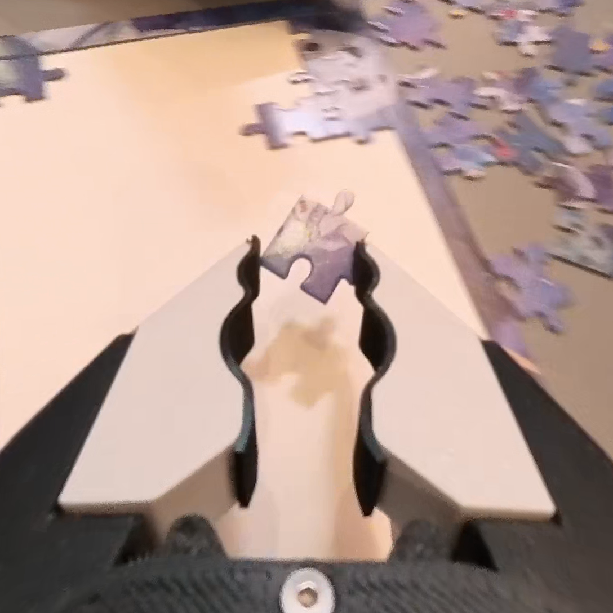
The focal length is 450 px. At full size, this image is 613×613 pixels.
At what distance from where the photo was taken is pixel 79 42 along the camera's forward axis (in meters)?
0.221

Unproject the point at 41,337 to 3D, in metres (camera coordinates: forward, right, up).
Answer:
(0.173, -0.100, -0.011)

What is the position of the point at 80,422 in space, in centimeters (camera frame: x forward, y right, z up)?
(7.6, -3.7, -1.9)

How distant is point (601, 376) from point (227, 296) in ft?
0.541

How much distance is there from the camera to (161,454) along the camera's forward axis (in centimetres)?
7.1

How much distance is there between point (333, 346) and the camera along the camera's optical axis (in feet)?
0.596

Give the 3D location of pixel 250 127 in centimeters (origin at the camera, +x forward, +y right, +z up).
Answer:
(21.1, -2.6, 8.6)

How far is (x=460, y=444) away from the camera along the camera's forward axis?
7.3 centimetres

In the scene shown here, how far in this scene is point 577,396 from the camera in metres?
0.184

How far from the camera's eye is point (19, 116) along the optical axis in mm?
204

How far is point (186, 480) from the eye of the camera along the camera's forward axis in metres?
0.067

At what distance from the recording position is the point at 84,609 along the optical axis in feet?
0.166

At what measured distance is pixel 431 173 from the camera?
213 mm

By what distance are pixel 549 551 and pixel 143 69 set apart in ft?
0.806
